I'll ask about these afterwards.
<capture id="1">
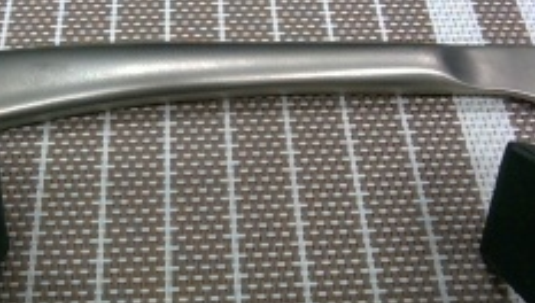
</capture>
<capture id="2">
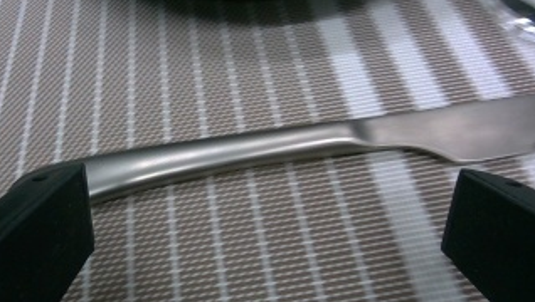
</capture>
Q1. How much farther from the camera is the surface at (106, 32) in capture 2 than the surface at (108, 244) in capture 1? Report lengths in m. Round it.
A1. 0.06 metres.

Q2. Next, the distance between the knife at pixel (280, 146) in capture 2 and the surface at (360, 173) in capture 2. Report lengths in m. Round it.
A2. 0.03 metres.

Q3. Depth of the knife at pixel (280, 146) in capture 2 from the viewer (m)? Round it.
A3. 0.11 metres.

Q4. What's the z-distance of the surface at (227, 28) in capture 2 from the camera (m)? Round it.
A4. 0.15 metres.

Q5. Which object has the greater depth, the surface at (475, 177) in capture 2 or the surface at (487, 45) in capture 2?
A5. The surface at (487, 45) in capture 2.

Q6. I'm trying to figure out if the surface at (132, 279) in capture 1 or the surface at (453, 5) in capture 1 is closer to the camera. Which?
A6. The surface at (132, 279) in capture 1.

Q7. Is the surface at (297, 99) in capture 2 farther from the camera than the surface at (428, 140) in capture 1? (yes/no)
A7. Yes.

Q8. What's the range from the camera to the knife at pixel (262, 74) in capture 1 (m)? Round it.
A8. 0.11 metres.

